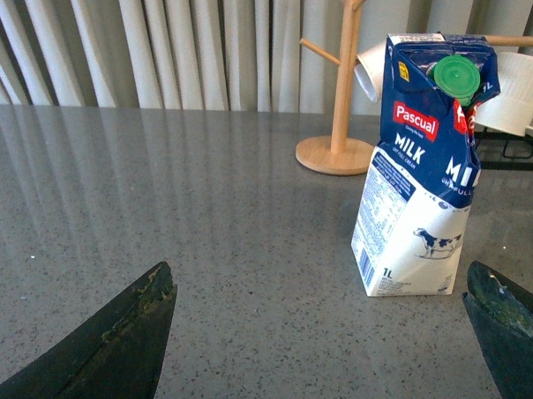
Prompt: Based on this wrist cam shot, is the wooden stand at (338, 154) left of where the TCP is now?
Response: no

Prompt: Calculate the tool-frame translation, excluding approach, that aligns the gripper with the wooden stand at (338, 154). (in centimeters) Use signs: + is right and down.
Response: (7.6, 14.6)

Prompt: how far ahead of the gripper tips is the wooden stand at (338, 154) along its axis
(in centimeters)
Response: 41.3

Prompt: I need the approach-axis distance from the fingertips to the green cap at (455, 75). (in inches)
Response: 6.0

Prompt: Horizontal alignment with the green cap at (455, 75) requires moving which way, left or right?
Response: right

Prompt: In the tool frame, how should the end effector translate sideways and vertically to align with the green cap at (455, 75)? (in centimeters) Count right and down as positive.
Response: (10.2, -2.3)

